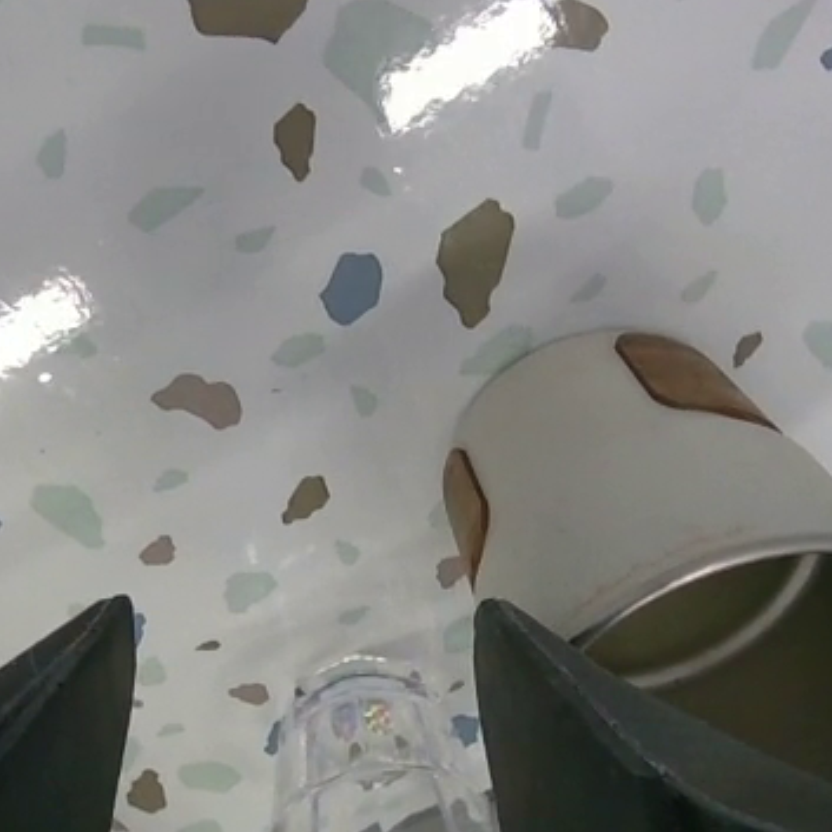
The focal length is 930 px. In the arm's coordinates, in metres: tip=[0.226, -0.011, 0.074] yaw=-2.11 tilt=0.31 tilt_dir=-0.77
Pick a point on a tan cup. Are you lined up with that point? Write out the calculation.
Tan cup: pixel (625, 498)
Spot straight below the gripper: (282, 422)
Offset right in the picture ≈ 0.054 m
Offset up in the picture ≈ 0.015 m, after correcting for the viewing angle (in raw pixels, the point is below the landing spot)
Picture right, in the arm's axes = (cos(yaw), sin(yaw)) = (cos(-2.11), sin(-2.11)) = (-0.513, -0.858)
Picture up, in the arm's axes = (-sin(yaw), cos(yaw)) = (0.858, -0.513)
Move = offset right × picture right + offset up × picture up = 0.054 × (-0.513, -0.858) + 0.015 × (0.858, -0.513) = (-0.015, -0.054) m
Goal = tip + move = (0.226, -0.011) + (-0.015, -0.054) = (0.211, -0.065) m
Distance to move = √((-0.015)² + (-0.054)²) = 0.056 m
Lined up (within 0.02 m)? 0.056 ≥ 0.02, so no
